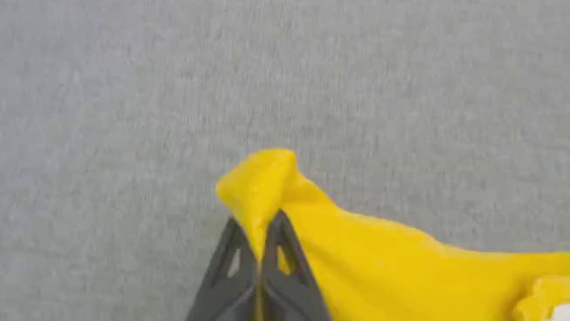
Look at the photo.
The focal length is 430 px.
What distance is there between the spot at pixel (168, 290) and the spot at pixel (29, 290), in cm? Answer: Close to 5.7 centimetres.
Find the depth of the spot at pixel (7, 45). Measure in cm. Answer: 22.5 centimetres.
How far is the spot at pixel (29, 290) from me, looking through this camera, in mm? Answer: Its depth is about 154 millimetres.
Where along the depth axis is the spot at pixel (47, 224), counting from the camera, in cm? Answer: Around 16.8 centimetres.
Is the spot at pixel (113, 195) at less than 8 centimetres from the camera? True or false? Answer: False
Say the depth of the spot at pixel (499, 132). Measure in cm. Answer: Looks like 19.0 centimetres.
